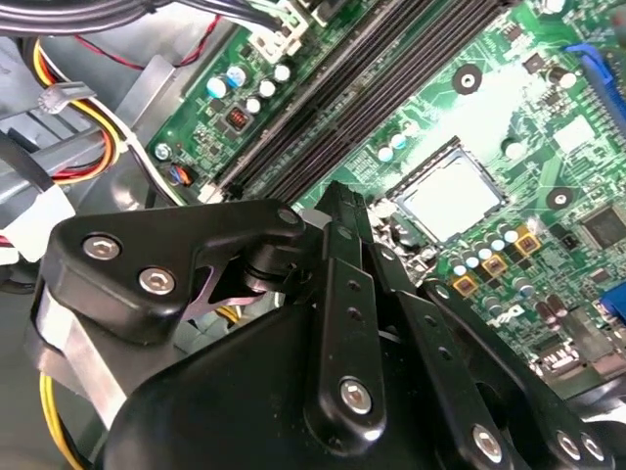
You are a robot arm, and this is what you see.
[request] Is the cpu at (x=452, y=206) in front of the surface at (x=316, y=319), as seen from the camera? Yes or no?
[reply] no
[request] How far away from the viewer does the surface at (x=231, y=256) sit (metres)? Just the number.
[reply] 0.101
[request] The surface at (x=90, y=220) and the surface at (x=31, y=394): how much farther off is the second one (metres)? Just the number.
[reply] 0.102
[request] Tell me the distance from the camera to the surface at (x=168, y=286). (Unit: metres) Just the number.
[reply] 0.073
[request] I need to know if the surface at (x=602, y=382) is closer than 0.1 m to the camera. Yes or no?
[reply] no
[request] More than 0.15 m between the camera and the surface at (x=281, y=278)? Yes or no?
[reply] no
